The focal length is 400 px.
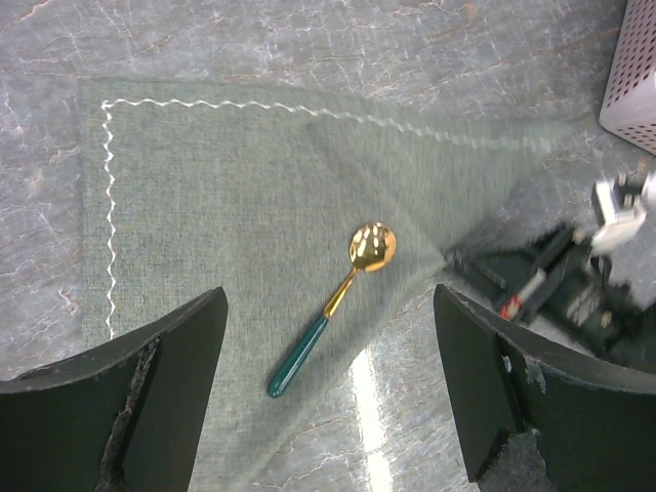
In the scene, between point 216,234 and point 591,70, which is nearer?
point 216,234

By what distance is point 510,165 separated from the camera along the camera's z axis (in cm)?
44.0

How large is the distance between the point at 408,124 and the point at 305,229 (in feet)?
0.505

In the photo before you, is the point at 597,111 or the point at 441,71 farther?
the point at 597,111

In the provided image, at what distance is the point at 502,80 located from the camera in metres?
0.446

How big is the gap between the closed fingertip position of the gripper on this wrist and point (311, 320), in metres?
0.231

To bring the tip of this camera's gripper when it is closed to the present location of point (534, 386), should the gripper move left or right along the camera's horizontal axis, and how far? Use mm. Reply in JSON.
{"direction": "right", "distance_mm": 40}

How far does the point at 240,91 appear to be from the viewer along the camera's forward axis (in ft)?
1.223

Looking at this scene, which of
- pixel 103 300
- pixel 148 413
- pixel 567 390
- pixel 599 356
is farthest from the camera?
pixel 103 300

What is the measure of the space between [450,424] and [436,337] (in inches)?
3.47

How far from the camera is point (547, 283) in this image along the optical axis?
1.057 ft

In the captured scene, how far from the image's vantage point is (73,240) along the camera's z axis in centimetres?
33.1

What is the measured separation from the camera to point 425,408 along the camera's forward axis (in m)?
0.394

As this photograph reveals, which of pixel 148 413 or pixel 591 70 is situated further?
pixel 591 70

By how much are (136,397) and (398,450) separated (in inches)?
14.10

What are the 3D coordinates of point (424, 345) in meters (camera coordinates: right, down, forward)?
(0.090, 0.098, 0.399)

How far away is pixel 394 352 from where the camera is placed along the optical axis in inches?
15.40

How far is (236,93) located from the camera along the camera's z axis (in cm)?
37.2

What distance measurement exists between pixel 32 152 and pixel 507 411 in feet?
1.291

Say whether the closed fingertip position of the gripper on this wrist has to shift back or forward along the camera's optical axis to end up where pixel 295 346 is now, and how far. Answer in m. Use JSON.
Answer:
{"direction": "forward", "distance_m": 0.215}

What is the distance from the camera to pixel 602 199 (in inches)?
13.15

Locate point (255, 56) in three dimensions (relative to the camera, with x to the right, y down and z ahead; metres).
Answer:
(-0.074, -0.181, 0.380)

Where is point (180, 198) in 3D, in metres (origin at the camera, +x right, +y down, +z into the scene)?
(-0.135, -0.043, 0.353)

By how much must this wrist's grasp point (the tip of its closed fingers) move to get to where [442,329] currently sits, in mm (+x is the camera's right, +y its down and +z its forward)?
(39, 10, -10)

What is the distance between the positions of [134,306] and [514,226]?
0.384m

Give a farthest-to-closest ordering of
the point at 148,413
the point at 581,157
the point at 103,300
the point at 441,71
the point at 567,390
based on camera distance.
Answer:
the point at 581,157 > the point at 441,71 > the point at 103,300 > the point at 148,413 > the point at 567,390

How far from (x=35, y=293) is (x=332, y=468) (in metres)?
0.297
